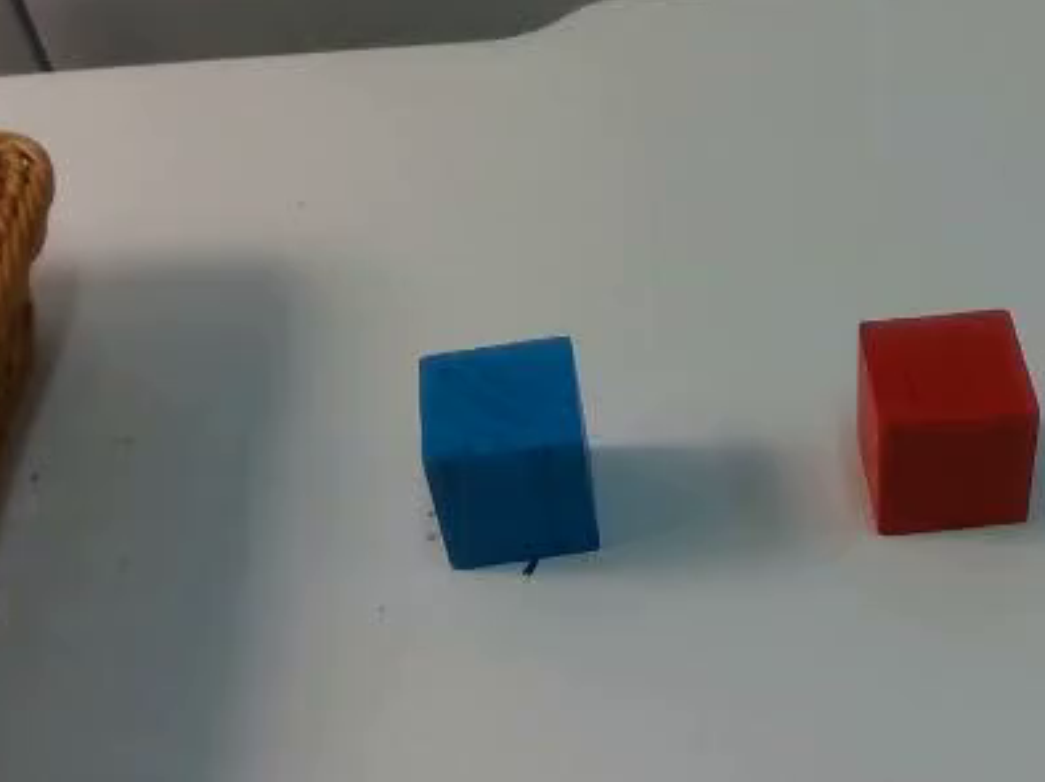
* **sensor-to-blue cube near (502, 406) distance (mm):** 488
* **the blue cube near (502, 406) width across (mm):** 48
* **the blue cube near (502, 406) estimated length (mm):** 67
